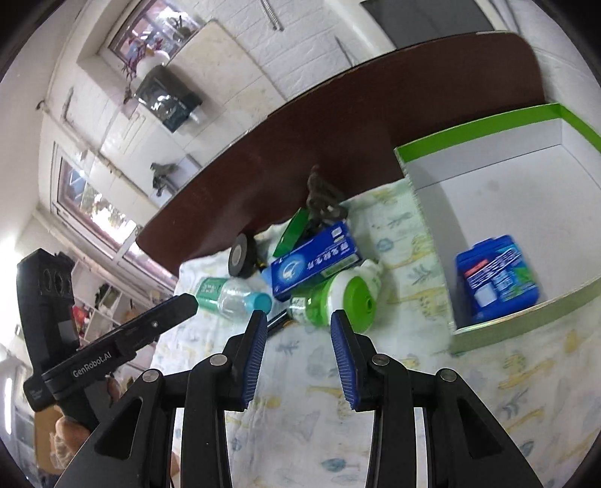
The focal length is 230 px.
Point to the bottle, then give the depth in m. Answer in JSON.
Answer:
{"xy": [233, 295], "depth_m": 0.284}

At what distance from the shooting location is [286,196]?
1.025ft

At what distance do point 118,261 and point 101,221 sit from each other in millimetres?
409

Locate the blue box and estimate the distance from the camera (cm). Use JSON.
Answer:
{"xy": [315, 258], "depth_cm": 24.7}

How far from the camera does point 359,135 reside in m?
0.227

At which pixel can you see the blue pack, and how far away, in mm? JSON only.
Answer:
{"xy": [495, 280], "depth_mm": 106}

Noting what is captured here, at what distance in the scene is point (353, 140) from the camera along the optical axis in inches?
9.21

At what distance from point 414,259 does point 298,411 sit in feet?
0.620

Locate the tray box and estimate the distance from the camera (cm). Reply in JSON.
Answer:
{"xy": [431, 210], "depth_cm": 22.6}

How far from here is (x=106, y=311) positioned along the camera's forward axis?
153.5 centimetres

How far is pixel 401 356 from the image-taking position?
16.8cm

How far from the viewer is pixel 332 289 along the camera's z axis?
178mm

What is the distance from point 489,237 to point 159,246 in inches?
23.35

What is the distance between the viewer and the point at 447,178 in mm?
231

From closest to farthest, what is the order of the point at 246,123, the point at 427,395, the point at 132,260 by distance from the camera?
the point at 427,395
the point at 246,123
the point at 132,260

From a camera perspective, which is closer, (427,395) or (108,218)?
(427,395)

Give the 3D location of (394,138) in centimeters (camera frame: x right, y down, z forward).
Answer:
(10.7, -13.3, 22.0)

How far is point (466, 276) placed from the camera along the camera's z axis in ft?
0.398

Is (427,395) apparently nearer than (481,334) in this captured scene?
Yes

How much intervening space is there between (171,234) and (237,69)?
572 mm

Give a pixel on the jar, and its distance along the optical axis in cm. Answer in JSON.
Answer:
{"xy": [338, 300], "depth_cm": 17.3}

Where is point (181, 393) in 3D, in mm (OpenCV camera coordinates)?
(-39, 46, 60)
